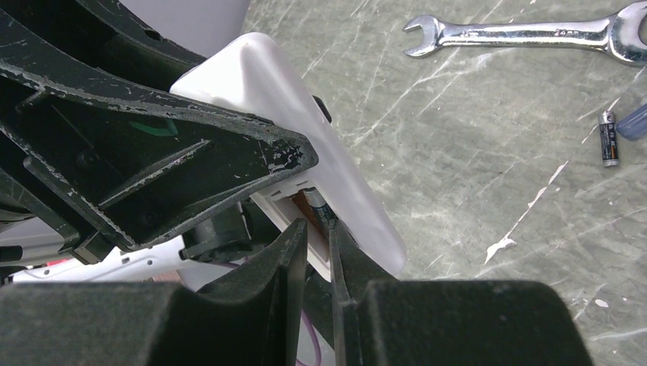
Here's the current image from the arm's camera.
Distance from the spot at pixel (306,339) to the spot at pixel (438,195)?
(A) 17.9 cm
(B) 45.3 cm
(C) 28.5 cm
C
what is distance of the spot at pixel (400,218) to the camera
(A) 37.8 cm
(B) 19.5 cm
A
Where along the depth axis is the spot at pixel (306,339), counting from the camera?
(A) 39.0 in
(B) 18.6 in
B
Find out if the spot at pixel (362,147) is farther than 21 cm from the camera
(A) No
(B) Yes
B
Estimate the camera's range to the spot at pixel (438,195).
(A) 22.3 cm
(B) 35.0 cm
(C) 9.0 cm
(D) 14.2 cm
B
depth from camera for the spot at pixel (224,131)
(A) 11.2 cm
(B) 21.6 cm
A
